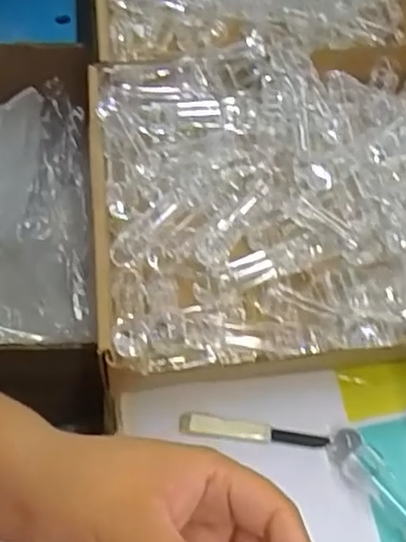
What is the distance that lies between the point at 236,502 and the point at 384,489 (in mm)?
169

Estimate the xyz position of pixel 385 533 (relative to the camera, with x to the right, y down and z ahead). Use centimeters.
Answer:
(10.7, 15.2, 40.5)

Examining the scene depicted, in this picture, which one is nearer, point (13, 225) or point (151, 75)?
point (151, 75)

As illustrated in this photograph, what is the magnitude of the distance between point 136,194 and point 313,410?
19.9cm

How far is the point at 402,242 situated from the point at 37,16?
1.04 metres

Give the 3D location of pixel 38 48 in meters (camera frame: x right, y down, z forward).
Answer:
(-0.206, -0.278, 0.814)

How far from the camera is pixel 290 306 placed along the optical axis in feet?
1.51

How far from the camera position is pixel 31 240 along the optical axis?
73.4 centimetres

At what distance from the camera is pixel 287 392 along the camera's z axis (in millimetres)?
454

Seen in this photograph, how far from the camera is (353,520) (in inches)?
16.15

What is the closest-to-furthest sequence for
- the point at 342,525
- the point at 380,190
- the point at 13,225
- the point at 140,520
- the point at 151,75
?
the point at 140,520 → the point at 342,525 → the point at 380,190 → the point at 151,75 → the point at 13,225

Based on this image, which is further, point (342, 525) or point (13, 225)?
point (13, 225)

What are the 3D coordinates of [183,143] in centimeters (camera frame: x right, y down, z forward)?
(-1.5, -10.0, 51.3)

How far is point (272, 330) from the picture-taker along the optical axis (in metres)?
0.43

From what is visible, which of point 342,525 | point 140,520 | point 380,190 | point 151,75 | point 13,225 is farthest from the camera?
point 13,225

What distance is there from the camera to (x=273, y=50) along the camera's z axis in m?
0.52

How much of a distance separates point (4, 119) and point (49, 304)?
20.0 cm

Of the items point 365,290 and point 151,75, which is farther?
point 151,75

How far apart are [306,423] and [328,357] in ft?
0.17

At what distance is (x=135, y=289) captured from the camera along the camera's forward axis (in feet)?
1.55

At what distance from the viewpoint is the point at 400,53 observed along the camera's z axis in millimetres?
582

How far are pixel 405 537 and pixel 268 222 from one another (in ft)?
0.75

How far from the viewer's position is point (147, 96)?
1.725ft
